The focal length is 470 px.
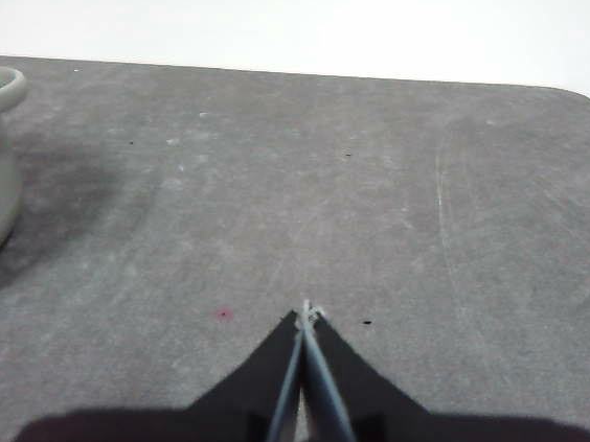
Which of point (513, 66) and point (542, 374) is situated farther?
point (513, 66)

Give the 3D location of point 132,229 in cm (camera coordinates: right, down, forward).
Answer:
(-12.5, 0.7, 36.7)

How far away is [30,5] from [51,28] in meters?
0.039

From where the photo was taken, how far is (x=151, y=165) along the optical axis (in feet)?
1.494

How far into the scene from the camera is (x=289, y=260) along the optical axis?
0.343 meters

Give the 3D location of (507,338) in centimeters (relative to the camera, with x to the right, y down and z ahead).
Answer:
(13.1, 7.2, 28.7)

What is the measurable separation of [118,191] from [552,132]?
1.650 feet

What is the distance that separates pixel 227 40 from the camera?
70.8 cm

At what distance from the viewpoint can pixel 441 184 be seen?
44.9 centimetres

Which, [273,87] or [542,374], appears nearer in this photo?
[542,374]

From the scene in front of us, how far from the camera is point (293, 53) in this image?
0.715m

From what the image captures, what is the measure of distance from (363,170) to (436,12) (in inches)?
13.69

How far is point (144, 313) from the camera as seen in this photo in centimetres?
29.1

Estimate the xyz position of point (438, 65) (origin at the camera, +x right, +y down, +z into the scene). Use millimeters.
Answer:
(217, -236, 713)

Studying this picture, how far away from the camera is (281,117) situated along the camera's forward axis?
0.578 metres

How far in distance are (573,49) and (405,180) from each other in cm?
43.8

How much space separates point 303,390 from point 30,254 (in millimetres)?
287

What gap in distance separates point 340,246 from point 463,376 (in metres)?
0.134

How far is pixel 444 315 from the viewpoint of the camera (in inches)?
11.86

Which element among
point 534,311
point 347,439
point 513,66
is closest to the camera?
point 347,439

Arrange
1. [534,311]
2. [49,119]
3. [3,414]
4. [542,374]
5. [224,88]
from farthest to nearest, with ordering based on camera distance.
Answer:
[224,88], [49,119], [534,311], [542,374], [3,414]

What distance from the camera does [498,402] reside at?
248 millimetres

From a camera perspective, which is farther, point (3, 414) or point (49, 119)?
point (49, 119)
